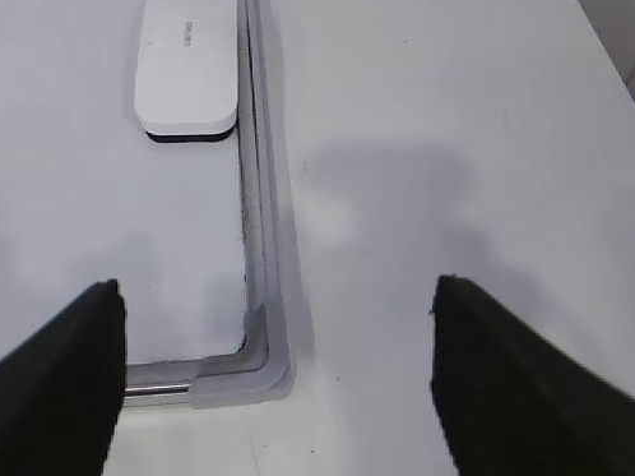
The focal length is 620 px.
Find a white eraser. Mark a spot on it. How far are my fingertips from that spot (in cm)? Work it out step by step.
Where the fingertips would meet: at (277, 318), depth ≈ 12.1 cm
White eraser: at (188, 47), depth ≈ 39.1 cm
Forward = object depth - fingertip depth = 39.1 - 12.1 = 27.0 cm
Right of the fingertips ≈ -5.9 cm
Down from the fingertips ≈ -11.2 cm
Total distance = √(forward² + right² + down²) = √(27.0² + (-5.9)² + (-11.2)²) = 29.8 cm
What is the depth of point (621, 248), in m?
0.36
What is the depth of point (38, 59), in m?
0.43
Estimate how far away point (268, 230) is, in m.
0.35
